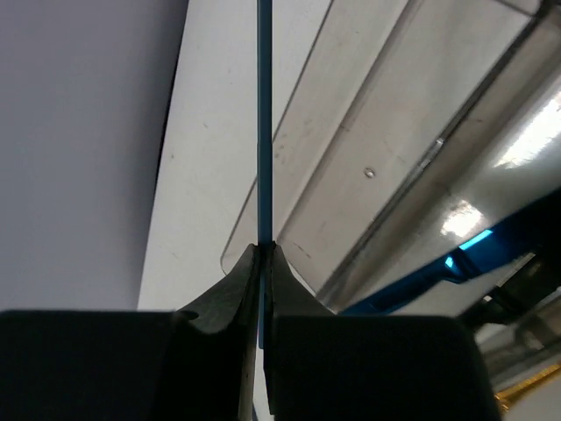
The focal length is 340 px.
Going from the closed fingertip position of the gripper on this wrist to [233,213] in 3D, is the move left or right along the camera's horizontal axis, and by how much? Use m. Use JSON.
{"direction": "left", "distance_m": 0.041}

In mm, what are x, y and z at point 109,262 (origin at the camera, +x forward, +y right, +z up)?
(514, -258, -71)

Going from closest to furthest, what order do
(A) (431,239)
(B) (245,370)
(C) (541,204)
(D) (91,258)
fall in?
(B) (245,370)
(C) (541,204)
(A) (431,239)
(D) (91,258)

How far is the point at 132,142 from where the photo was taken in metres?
0.408

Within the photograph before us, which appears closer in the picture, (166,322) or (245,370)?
(166,322)

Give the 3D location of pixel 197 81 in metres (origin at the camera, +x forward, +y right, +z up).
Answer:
(0.336, -0.082, 0.132)

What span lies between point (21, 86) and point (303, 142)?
25.1 centimetres

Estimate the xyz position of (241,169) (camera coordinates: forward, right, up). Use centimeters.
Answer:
(31.9, -3.6, 4.3)

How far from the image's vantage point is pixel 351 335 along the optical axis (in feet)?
0.107

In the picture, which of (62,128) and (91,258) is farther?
(91,258)

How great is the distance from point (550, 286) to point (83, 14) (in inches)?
15.11

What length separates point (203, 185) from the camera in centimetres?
37.0

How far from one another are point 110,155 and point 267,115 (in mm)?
333

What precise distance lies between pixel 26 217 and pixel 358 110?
1.227 ft

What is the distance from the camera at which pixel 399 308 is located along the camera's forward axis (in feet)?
0.758

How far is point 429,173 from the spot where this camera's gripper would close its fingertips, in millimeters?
112

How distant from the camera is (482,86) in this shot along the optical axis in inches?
6.67

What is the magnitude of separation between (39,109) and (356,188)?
29.8cm

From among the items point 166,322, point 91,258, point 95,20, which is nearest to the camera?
point 166,322

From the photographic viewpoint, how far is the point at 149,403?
0.096ft

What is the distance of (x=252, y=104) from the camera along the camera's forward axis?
29.1 centimetres

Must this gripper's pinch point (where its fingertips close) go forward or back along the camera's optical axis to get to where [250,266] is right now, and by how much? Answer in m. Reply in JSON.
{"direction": "back", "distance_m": 0.033}

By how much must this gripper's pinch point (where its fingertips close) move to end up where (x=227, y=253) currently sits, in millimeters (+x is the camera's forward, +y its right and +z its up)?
(217, -50, -23)

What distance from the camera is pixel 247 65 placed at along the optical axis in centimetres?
28.4

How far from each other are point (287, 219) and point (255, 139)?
7.5 centimetres

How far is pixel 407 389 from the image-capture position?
30 mm

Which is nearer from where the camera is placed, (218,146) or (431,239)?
(431,239)
